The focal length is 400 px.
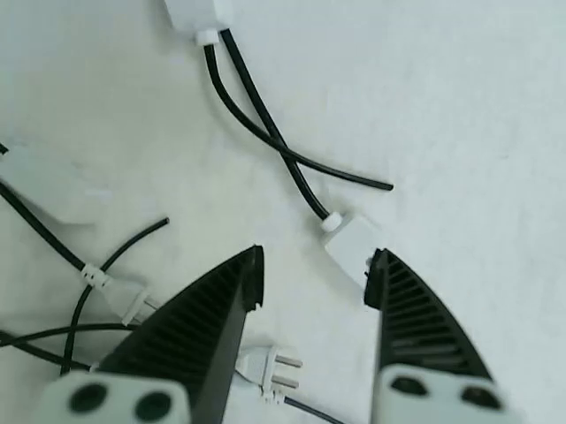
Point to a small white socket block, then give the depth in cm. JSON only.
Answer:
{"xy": [346, 239], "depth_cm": 19.9}

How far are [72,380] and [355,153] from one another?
0.559 feet

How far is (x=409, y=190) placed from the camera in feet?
0.705

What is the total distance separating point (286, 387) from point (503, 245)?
144 mm

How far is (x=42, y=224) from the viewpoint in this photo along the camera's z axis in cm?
22.3

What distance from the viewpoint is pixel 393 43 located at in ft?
0.681

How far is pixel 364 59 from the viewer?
0.685ft

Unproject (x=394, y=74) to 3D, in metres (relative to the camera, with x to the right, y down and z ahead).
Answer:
(0.054, -0.072, 0.209)

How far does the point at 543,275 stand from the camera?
0.714ft

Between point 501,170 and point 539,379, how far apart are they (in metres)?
0.120

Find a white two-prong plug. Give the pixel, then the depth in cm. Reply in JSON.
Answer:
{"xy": [275, 367], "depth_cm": 22.7}

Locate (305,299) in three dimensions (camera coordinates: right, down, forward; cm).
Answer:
(0.8, 4.9, 22.3)

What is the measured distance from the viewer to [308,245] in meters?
0.220

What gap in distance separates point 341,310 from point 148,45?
17.8 cm

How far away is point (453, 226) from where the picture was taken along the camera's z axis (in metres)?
0.216

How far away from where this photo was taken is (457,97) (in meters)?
0.209
